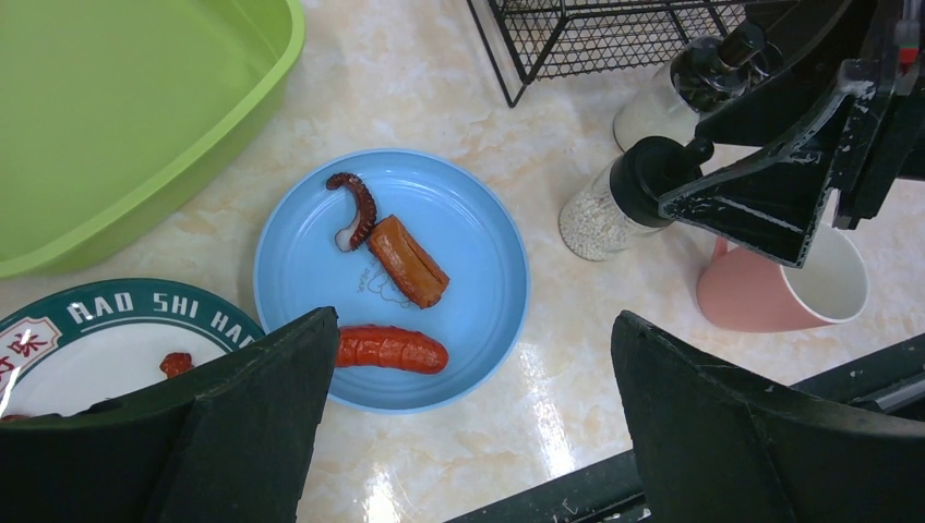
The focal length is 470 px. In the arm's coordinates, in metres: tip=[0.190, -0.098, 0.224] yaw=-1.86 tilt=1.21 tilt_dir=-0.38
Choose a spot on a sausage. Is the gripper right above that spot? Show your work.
Sausage: pixel (389, 348)
Where the gripper would land: (402, 379)
Offset right in the image ~ -0.011 m
Offset up in the image ~ 0.020 m
Image right, in the arm's axes = (cos(yaw), sin(yaw)) = (cos(-1.86), sin(-1.86)) = (-0.285, -0.958)
Image up, in the arm's axes = (-sin(yaw), cos(yaw)) = (0.958, -0.285)
Move = offset right * image right + offset up * image up = -0.011 * (-0.285, -0.958) + 0.020 * (0.958, -0.285) = (0.022, 0.005) m
New position = tip + move = (0.190, -0.098) + (0.022, 0.005) = (0.212, -0.093) m
Distance to move = sqrt(0.022**2 + 0.005**2) = 0.023 m
Lined up (within 0.02 m)? 0.023 >= 0.02, so no
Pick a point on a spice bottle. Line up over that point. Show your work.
Spice bottle: pixel (608, 215)
Where the gripper would land: (402, 379)
Offset right in the image ~ 0.140 m
Offset up in the image ~ 0.116 m
Image right, in the arm's axes = (cos(yaw), sin(yaw)) = (cos(-1.86), sin(-1.86)) = (-0.285, -0.958)
Image up, in the arm's axes = (-sin(yaw), cos(yaw)) = (0.958, -0.285)
Move = offset right * image right + offset up * image up = 0.140 * (-0.285, -0.958) + 0.116 * (0.958, -0.285) = (0.071, -0.167) m
New position = tip + move = (0.190, -0.098) + (0.071, -0.167) = (0.261, -0.265) m
Distance to move = sqrt(0.071**2 + (-0.167)**2) = 0.181 m
Lined up to begin with (within 0.02 m)? 0.181 >= 0.02, so no
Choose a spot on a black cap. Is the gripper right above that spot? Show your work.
Black cap: pixel (660, 163)
Where the gripper would land: (402, 379)
Offset right in the image ~ 0.158 m
Offset up in the image ~ 0.138 m
Image right, in the arm's axes = (cos(yaw), sin(yaw)) = (cos(-1.86), sin(-1.86)) = (-0.285, -0.958)
Image up, in the arm's axes = (-sin(yaw), cos(yaw)) = (0.958, -0.285)
Move = offset right * image right + offset up * image up = 0.158 * (-0.285, -0.958) + 0.138 * (0.958, -0.285) = (0.087, -0.191) m
New position = tip + move = (0.190, -0.098) + (0.087, -0.191) = (0.277, -0.289) m
Distance to move = sqrt(0.087**2 + (-0.191)**2) = 0.210 m
Lined up (within 0.02 m)? 0.210 >= 0.02, so no
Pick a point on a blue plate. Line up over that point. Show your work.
Blue plate: pixel (310, 277)
Where the gripper would land: (402, 379)
Offset right in the image ~ -0.070 m
Offset up in the image ~ 0.072 m
Image right, in the arm's axes = (cos(yaw), sin(yaw)) = (cos(-1.86), sin(-1.86)) = (-0.285, -0.958)
Image up, in the arm's axes = (-sin(yaw), cos(yaw)) = (0.958, -0.285)
Move = offset right * image right + offset up * image up = -0.070 * (-0.285, -0.958) + 0.072 * (0.958, -0.285) = (0.089, 0.047) m
New position = tip + move = (0.190, -0.098) + (0.089, 0.047) = (0.279, -0.051) m
Distance to move = sqrt(0.089**2 + 0.047**2) = 0.101 m
Lined up to begin with (within 0.02 m)? 0.101 >= 0.02, so no
